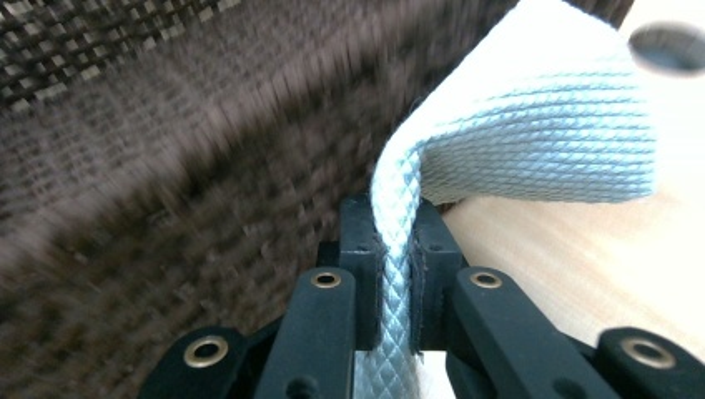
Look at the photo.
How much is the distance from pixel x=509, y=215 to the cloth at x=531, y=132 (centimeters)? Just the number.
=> 11.1
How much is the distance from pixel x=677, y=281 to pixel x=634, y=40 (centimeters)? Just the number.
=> 17.5
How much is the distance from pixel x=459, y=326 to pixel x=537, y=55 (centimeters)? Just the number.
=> 6.3
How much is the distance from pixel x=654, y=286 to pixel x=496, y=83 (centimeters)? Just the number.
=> 14.5
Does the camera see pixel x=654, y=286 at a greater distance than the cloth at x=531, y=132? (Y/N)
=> Y
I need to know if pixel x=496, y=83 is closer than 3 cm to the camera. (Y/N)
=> N
